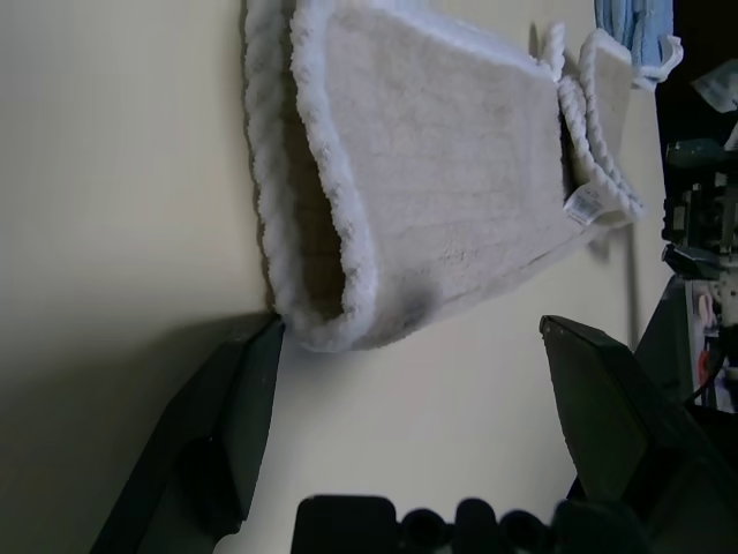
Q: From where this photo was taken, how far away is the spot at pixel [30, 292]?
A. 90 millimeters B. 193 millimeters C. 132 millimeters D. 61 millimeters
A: A
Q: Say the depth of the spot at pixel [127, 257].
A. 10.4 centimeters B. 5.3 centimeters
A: A
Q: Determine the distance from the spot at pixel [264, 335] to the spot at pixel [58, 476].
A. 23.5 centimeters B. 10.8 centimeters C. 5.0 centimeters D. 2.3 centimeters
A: C
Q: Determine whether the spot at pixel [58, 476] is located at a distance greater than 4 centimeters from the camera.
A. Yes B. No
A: A
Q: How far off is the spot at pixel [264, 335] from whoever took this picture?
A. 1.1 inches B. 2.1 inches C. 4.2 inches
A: C
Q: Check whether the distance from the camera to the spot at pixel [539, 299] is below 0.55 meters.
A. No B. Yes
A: B
